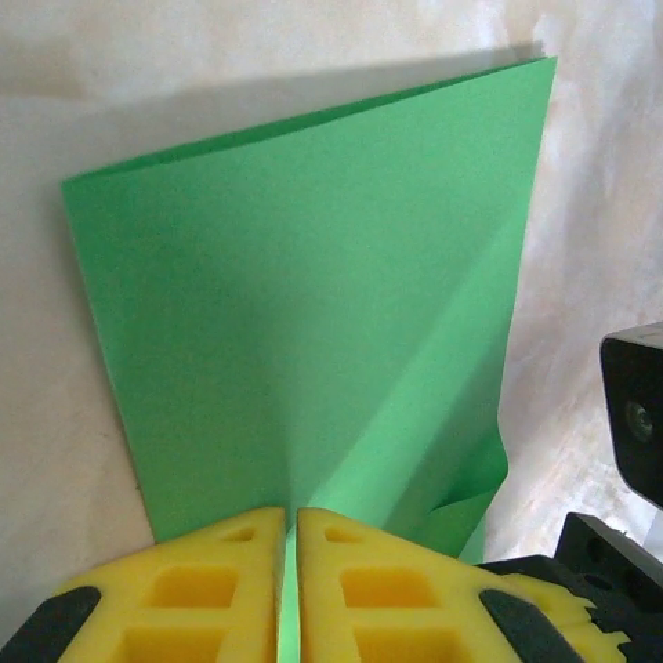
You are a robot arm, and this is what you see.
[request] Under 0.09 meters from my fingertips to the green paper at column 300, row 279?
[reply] Yes.
